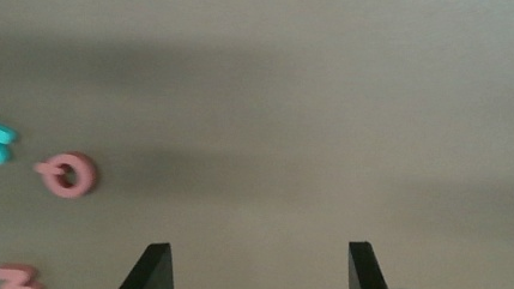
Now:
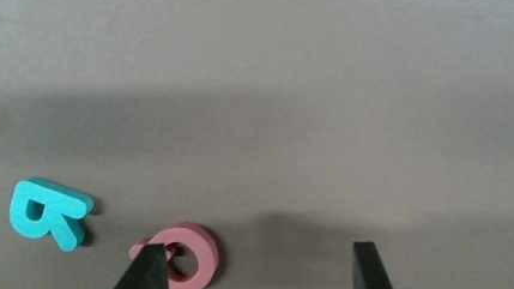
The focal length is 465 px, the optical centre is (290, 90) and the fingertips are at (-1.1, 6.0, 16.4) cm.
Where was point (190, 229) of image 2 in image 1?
[75, 156]
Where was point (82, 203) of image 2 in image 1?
[7, 134]
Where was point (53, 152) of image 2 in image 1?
out of view
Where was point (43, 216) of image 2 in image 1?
out of view
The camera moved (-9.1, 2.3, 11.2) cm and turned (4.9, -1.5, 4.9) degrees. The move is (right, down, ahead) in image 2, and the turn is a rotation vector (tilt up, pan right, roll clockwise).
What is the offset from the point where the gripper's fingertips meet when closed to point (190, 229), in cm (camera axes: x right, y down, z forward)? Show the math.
Match in image 1: (75, 156)
Lens distortion: small
Corrected for the turn = (75, 156) rotated by (-4.9, 1.5, -4.9) degrees = (94, 214)
Parallax in x = 94 − 190 = -96 px
Pixels from centre = 94 − 290 = -196 px
Depth = (focal length × move right − pixels from centre × move ahead) ÷ parallax = (465 × (-9.1) − (-196) × 11.2) ÷ (-96) = (-4231.5 − (-2195.2)) ÷ (-96) = -2036.3 ÷ (-96) = 21.2 cm
Right of the camera = (x − centre x) × depth ÷ focal length = (190 − 290) × 21.2 ÷ 465 = -4.6 cm
Down from the camera = (y − centre y) × depth ÷ focal length = (229 − 90) × 21.2 ÷ 465 = 6.3 cm
From the fingertips = (right, down, depth) − fingertips = (-4.6, 6.3, 21.2) − (-1.1, 6.0, 16.4) = (-3.5, 0.3, 4.8) cm
Between the fingers? no
